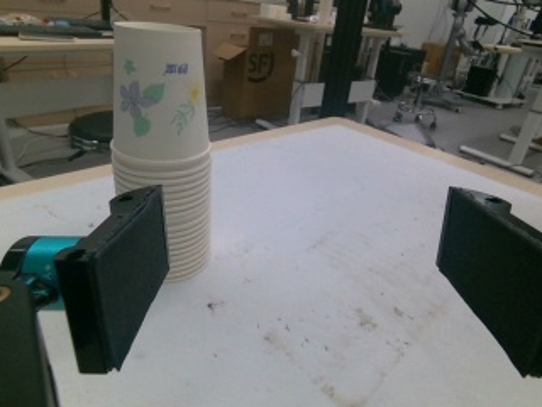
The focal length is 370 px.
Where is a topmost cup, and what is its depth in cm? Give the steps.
Pixel: (160, 92)
Edges: (114, 91), (204, 91)
Apparent span = 204 − 114 = 90 px
Physical span ≈ 5.6 cm
Depth = focal length × physical span ÷ apparent span = 370 × 5.6 ÷ 90 = 23.0 cm
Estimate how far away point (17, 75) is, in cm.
167.1
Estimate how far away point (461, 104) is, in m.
4.330
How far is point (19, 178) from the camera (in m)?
1.530
